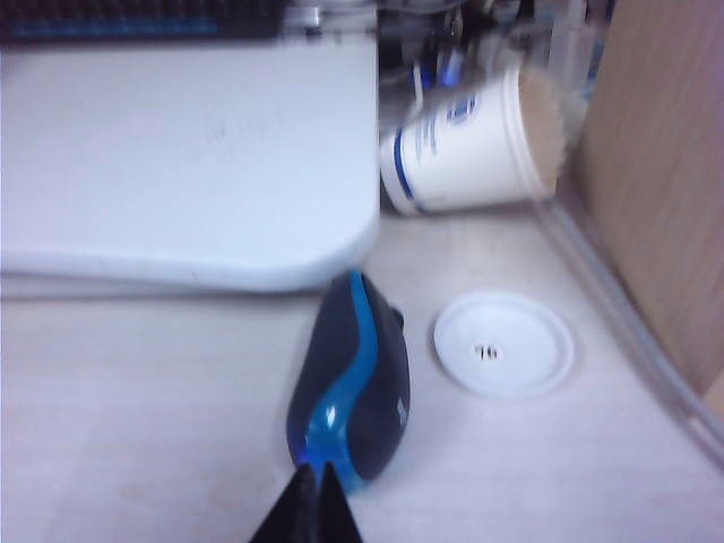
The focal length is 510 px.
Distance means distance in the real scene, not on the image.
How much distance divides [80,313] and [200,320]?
0.233 feet

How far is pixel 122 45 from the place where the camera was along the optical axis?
43.7cm

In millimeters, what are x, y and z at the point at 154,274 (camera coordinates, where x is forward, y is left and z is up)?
(252, 104, -2)

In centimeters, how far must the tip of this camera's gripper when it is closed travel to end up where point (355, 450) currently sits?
9.3

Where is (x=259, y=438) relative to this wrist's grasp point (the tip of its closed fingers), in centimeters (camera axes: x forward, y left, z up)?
(14.2, 4.1, -4.1)

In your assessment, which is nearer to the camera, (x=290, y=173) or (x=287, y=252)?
(x=287, y=252)

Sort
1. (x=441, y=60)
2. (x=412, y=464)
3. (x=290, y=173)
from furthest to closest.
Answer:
(x=441, y=60)
(x=290, y=173)
(x=412, y=464)

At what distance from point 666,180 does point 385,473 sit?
7.67 inches

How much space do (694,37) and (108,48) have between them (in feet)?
1.41

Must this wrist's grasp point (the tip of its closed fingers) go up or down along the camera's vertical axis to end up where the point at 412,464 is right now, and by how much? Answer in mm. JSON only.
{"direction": "down", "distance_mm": 48}

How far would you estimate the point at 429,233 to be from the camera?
13.37 inches

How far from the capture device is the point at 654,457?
8.85 inches

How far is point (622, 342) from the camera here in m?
0.27

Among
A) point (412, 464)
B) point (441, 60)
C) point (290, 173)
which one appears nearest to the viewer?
point (412, 464)

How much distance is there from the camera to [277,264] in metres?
0.24

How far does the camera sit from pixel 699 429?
0.766ft

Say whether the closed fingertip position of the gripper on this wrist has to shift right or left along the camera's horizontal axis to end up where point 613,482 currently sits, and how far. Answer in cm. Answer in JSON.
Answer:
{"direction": "right", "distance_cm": 11.2}

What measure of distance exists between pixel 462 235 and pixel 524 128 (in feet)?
0.27

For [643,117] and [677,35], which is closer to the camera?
[677,35]

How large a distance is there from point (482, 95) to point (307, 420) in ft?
0.68

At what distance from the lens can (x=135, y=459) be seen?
0.23 m

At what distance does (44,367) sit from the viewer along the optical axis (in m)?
0.27

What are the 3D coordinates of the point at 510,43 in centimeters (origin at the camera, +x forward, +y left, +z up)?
(45.2, -12.4, 19.8)

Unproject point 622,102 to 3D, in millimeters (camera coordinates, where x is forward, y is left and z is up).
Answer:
(302, -148, 98)

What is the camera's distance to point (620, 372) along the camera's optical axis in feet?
0.84

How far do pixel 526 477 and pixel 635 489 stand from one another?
0.145 ft

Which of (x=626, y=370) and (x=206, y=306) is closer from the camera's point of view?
(x=626, y=370)
